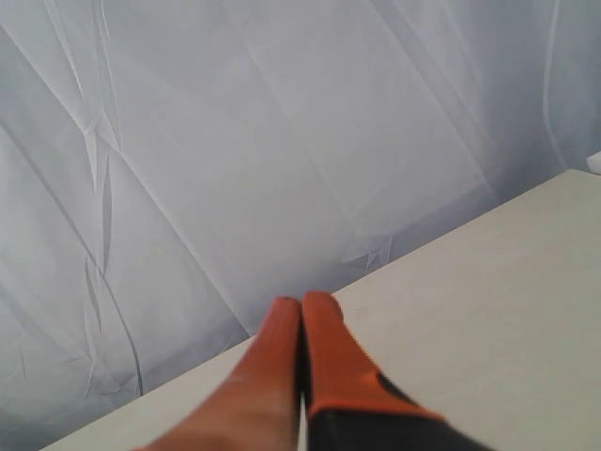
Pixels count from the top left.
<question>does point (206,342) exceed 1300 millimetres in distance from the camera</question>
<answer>no</answer>
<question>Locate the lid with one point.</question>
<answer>not in the image</answer>
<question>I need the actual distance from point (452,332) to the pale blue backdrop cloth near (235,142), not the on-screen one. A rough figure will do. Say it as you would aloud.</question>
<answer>four hundred ten millimetres</answer>
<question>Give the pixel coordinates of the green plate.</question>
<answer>green plate not found</answer>
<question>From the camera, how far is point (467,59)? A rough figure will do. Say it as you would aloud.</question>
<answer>seven hundred one millimetres</answer>
